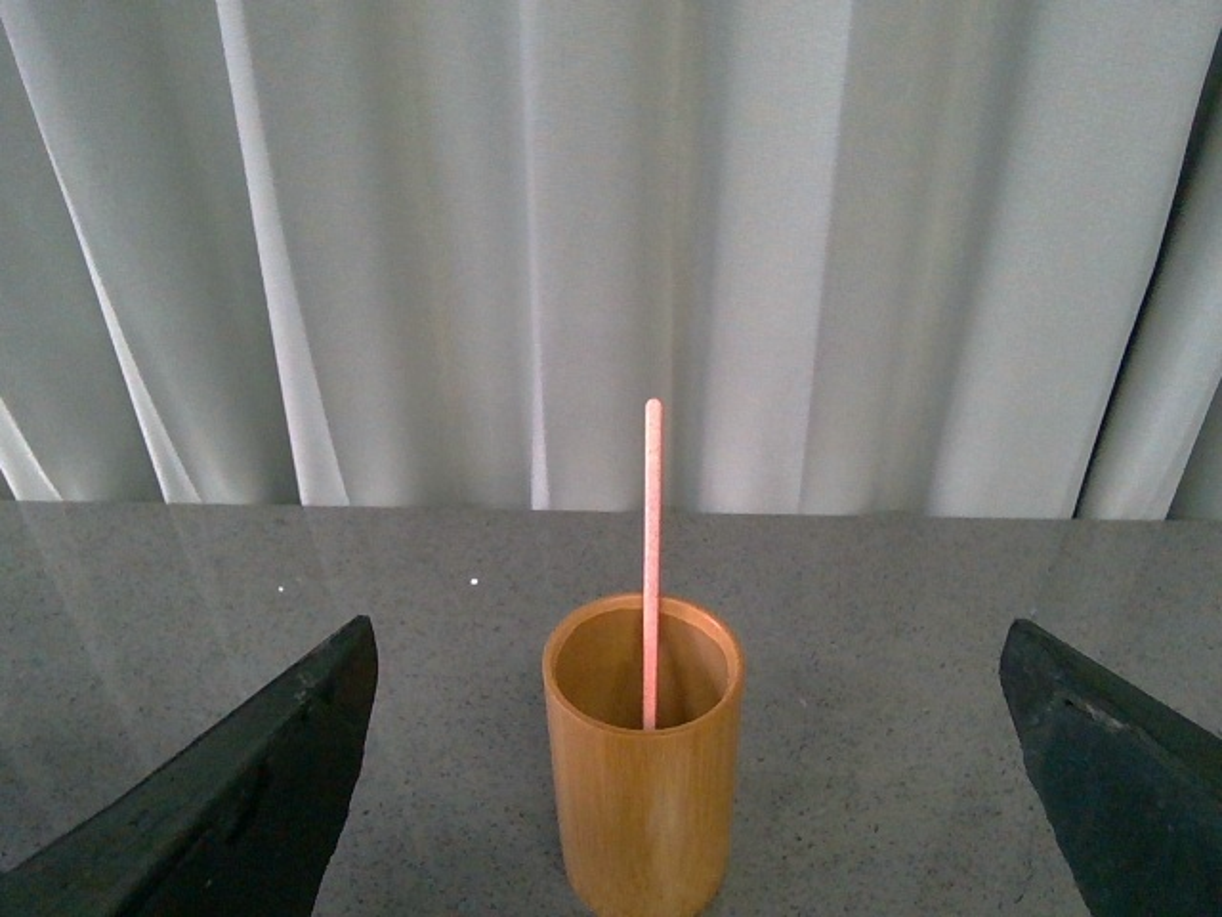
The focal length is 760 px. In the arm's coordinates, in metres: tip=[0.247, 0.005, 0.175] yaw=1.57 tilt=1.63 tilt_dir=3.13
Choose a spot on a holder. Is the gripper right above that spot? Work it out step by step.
Holder: at (638, 784)
Where the gripper would land: below the image
Error right in the image ≈ -0.001 m
Error up in the image ≈ 0.127 m
Image right, in the arm's axes = (cos(yaw), sin(yaw)) = (cos(1.57), sin(1.57)) = (0.001, 1.000)
Image up, in the arm's axes = (-sin(yaw), cos(yaw)) = (-1.000, 0.001)
Move = error right × image right + error up × image up = -0.001 × (0.001, 1.000) + 0.127 × (-1.000, 0.001) = (-0.127, -0.001) m
Goal = tip + move = (0.247, 0.005) + (-0.127, -0.001) = (0.120, 0.004) m
Length of the move = √((-0.127)² + (-0.001)²) = 0.127 m
Lined up (within 0.02 m)? 0.127 ≥ 0.02, so no
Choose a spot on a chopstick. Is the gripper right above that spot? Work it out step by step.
Chopstick: at (652, 554)
Where the gripper would land: below the image
Error right in the image ≈ 0.008 m
Error up in the image ≈ 0.207 m
Image right, in the arm's axes = (cos(yaw), sin(yaw)) = (cos(1.57), sin(1.57)) = (0.001, 1.000)
Image up, in the arm's axes = (-sin(yaw), cos(yaw)) = (-1.000, 0.001)
Move = error right × image right + error up × image up = 0.008 × (0.001, 1.000) + 0.207 × (-1.000, 0.001) = (-0.207, 0.008) m
Goal = tip + move = (0.247, 0.005) + (-0.207, 0.008) = (0.040, 0.013) m
Length of the move = √((-0.207)² + 0.008²) = 0.207 m
Lined up (within 0.02 m)? 0.207 ≥ 0.02, so no
